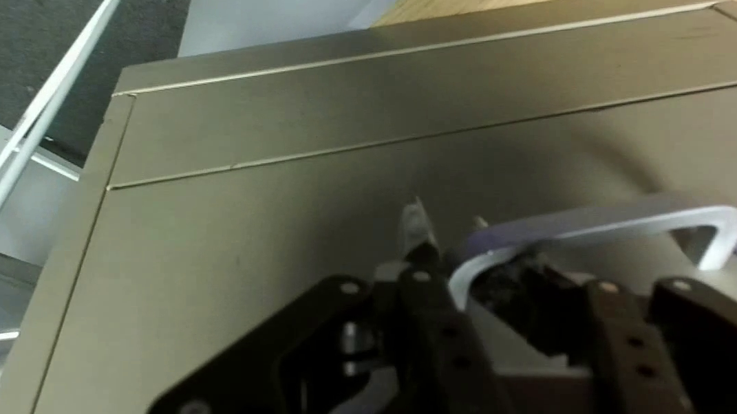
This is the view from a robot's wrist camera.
From the viewpoint of this photo, point (313, 102) is 26 cm away.
The front-to-back separation from point (509, 119) back to point (561, 48) is 4 cm.
The segment joining point (347, 238) and point (313, 102) has a length of 10 cm.
From point (592, 410) to point (365, 132) it is 17 cm.
From the look of it, point (347, 238) is 19 cm from the camera.
Point (365, 132) lies at roughly 24 cm from the camera.
The vector from point (561, 48) to point (509, 119) has a length of 7 cm.
